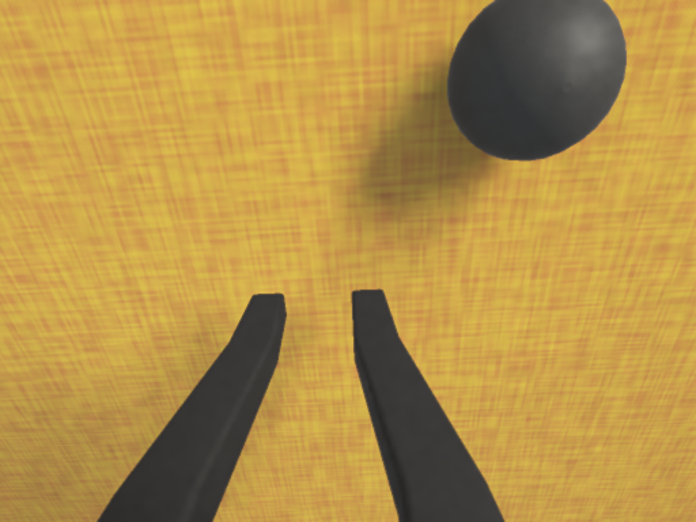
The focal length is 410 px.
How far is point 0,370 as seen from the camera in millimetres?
174

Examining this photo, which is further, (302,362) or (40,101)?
(302,362)

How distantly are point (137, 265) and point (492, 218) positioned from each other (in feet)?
0.422

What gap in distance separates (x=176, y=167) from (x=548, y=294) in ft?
0.465

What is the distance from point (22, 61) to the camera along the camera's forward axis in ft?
0.382

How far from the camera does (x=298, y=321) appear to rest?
6.37 inches

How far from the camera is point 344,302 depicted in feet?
0.516

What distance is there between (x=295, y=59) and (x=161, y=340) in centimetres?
12.0

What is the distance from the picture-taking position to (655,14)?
111mm

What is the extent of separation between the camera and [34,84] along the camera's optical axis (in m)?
0.119

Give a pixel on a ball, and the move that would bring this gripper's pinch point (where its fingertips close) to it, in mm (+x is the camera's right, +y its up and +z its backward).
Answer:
(536, 75), offset (48, 51, 41)

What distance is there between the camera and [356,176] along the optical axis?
133 millimetres

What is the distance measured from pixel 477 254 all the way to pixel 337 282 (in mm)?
52

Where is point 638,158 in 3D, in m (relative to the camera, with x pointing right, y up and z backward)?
(0.093, 0.033, -0.130)

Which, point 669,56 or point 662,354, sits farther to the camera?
point 662,354

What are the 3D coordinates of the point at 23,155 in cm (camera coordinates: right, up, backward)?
(-10.3, 3.4, -12.9)

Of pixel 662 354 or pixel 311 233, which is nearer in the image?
pixel 311 233

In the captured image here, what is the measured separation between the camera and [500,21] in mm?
86
